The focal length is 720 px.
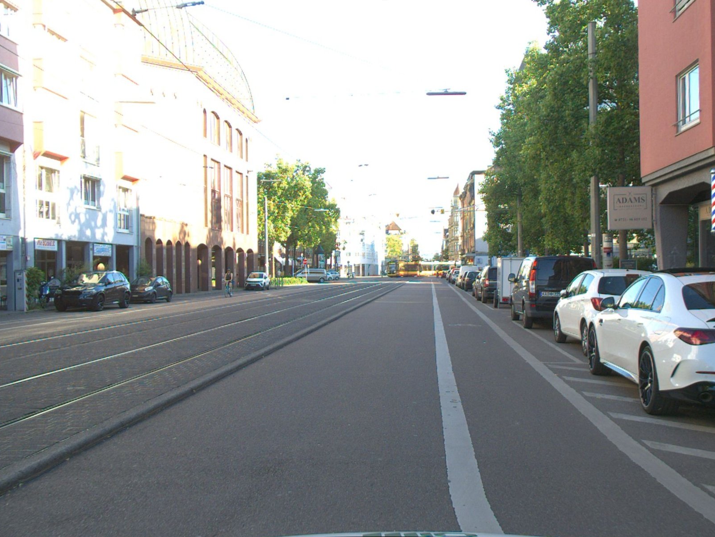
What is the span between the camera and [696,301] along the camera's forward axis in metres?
7.16

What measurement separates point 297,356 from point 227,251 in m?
65.2

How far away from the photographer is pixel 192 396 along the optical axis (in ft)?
28.5

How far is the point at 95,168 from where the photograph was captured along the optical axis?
38901 mm

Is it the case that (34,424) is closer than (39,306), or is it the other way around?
(34,424)

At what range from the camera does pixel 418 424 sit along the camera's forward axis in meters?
7.19

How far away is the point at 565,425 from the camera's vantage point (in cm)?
711

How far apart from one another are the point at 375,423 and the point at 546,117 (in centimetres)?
2572

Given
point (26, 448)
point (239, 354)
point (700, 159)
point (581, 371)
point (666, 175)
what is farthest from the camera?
point (666, 175)

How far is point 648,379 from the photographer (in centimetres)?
796

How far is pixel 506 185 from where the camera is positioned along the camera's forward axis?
52.1 m

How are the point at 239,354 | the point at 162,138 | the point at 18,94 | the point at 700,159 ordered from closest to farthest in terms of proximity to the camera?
the point at 239,354 → the point at 700,159 → the point at 18,94 → the point at 162,138

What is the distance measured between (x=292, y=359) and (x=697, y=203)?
49.5 ft

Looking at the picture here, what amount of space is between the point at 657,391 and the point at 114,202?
37914mm

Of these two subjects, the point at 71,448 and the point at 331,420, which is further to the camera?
the point at 331,420

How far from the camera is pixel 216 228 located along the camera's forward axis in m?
60.4

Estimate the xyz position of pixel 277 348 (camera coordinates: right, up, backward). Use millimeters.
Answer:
(-1478, -1419, -13462)

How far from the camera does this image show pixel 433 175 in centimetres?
5560

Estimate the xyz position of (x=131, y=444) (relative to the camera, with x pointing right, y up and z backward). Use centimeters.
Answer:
(-201, -149, -652)

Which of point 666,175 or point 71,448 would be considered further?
point 666,175

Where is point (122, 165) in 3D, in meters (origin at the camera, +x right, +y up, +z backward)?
(-13.27, 5.54, -41.22)

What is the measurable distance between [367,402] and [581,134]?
27980mm

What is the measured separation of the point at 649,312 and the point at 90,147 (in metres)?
35.4
